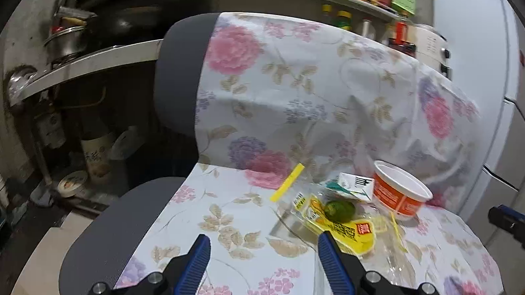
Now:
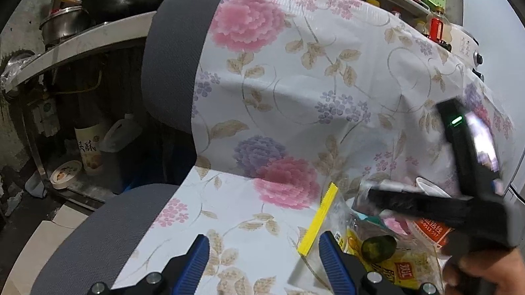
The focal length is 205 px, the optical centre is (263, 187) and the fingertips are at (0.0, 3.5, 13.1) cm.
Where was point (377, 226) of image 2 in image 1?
[334, 192]
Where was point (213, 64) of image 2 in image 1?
[210, 84]
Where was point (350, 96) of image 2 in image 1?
[310, 101]
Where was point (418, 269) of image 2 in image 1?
[376, 228]
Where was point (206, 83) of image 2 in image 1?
[205, 99]
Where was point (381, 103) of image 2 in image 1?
[335, 104]
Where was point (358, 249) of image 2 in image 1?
[321, 210]
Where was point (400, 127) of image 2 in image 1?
[355, 120]
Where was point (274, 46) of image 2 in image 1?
[253, 69]
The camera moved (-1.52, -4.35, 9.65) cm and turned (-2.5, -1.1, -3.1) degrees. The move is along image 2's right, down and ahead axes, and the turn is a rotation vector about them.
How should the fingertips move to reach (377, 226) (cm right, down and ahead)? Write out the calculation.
In image 1: (334, 192)
Lens distortion: too large to triangulate
Depth ≈ 20.4 cm
Right of the camera ≈ 12.9 cm
Down from the camera ≈ 4.4 cm
From the fingertips = (right, down, depth) - fingertips = (12.9, 4.4, 20.4) - (0.0, 3.5, 13.1) = (12.9, 0.9, 7.3) cm
Is that point where the fingertips would close? no
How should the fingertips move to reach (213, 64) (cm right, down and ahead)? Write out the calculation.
In image 1: (210, 84)
Lens distortion: too large to triangulate
Depth ≈ 23.3 cm
Right of the camera ≈ -6.7 cm
Down from the camera ≈ -16.5 cm
From the fingertips = (right, down, depth) - fingertips = (-6.7, -16.5, 23.3) - (0.0, 3.5, 13.1) = (-6.7, -20.0, 10.2) cm
Is that point where the fingertips would close? no
